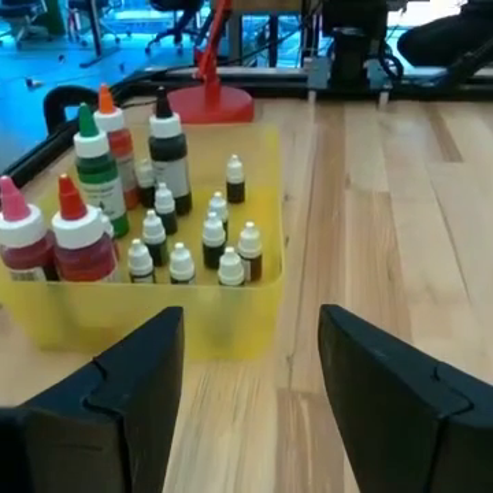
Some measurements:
end effector to the white cap located at (x=21, y=233) axial	6 inches
lateral correction for the green-capped bottle located at (x=96, y=165)	left
the yellow bin located at (x=76, y=315) left or right of hand	left
fingertip plane to the yellow bin located at (x=76, y=315)	6 inches
